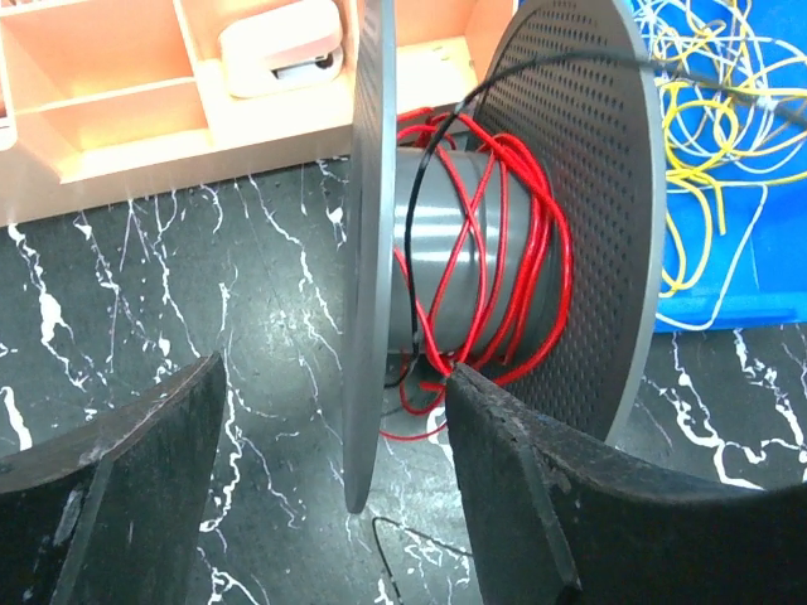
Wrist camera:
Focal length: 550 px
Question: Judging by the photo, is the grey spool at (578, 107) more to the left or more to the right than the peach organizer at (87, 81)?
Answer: Right

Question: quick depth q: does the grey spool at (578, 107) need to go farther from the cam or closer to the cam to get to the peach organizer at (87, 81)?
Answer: Farther

